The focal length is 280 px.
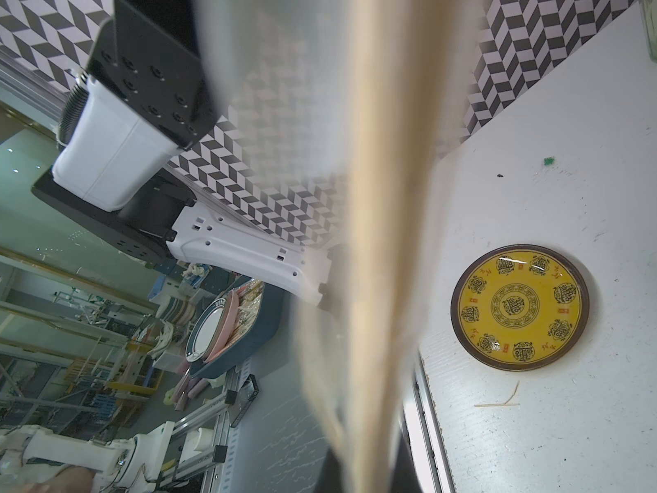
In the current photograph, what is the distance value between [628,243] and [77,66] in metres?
0.804

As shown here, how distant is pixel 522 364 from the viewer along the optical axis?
0.277 m

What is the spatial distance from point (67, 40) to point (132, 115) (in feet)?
1.441

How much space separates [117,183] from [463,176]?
1.598ft

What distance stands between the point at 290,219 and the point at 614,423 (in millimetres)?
621

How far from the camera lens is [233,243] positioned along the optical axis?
35.3 cm

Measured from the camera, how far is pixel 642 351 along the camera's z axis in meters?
0.220

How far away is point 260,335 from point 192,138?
536mm

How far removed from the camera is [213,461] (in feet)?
1.942

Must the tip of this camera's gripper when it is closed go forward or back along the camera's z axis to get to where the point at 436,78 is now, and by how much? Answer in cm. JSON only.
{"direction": "back", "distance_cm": 2.8}

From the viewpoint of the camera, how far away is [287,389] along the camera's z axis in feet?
1.787

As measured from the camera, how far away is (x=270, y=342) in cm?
66.8

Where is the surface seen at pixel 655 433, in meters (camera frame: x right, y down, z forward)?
(0.266, 0.142, 0.193)

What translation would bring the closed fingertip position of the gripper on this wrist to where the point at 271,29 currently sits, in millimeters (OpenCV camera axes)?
(-32, -136, 25)

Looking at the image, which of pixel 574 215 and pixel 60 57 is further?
pixel 60 57

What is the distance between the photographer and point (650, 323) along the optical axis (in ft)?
0.738

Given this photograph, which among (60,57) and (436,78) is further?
(60,57)

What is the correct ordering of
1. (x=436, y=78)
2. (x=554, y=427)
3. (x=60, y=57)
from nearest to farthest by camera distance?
(x=436, y=78), (x=554, y=427), (x=60, y=57)

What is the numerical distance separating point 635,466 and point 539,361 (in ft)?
0.313

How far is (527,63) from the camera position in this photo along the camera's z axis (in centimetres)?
47.5

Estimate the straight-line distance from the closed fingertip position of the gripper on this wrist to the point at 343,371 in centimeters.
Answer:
4.1

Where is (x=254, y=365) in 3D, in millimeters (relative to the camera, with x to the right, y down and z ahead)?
(-174, 270, 671)

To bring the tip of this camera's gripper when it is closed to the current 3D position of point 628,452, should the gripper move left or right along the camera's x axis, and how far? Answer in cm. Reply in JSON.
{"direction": "right", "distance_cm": 23.9}

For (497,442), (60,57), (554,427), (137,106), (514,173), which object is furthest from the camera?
(60,57)

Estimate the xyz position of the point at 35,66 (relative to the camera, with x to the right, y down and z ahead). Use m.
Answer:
(-0.460, -0.264, 0.493)

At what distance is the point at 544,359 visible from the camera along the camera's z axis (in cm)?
26.5

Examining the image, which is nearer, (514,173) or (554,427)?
(554,427)
